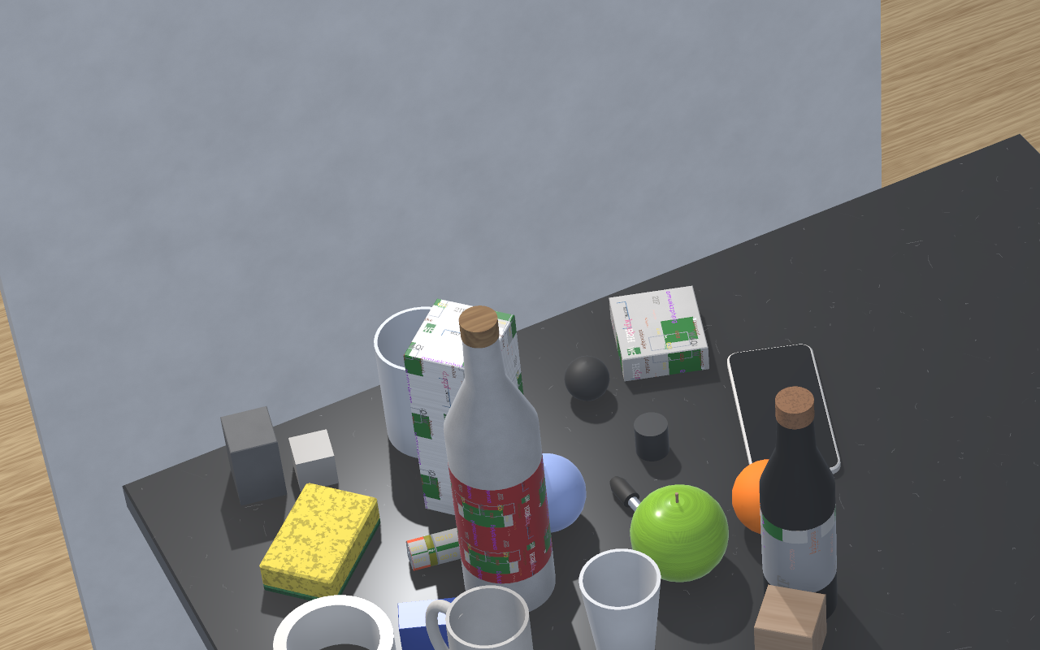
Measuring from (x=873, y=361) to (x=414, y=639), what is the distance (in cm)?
50.7

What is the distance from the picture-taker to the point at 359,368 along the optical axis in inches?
127.85

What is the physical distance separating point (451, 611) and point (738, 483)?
0.301 m

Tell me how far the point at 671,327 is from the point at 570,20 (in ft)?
1.268

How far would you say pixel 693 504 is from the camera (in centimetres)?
263.4

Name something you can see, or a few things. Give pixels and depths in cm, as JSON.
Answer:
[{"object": "plug", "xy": [625, 492], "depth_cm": 273.1}]

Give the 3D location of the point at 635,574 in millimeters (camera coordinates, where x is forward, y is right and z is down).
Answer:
(2591, 93, 201)

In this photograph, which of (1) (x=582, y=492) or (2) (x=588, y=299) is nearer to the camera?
(1) (x=582, y=492)

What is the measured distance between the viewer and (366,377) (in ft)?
10.694

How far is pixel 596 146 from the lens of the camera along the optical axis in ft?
10.524

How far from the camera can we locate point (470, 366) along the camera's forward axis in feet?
8.202

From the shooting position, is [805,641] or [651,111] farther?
[651,111]

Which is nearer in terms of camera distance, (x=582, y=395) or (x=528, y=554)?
(x=528, y=554)

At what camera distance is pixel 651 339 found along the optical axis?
9.339 feet

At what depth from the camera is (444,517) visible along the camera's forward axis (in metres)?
2.746

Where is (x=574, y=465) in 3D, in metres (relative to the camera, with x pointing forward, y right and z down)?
(2.705, 0.045, 0.118)

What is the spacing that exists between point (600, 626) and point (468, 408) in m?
0.207

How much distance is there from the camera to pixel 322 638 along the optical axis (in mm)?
2642
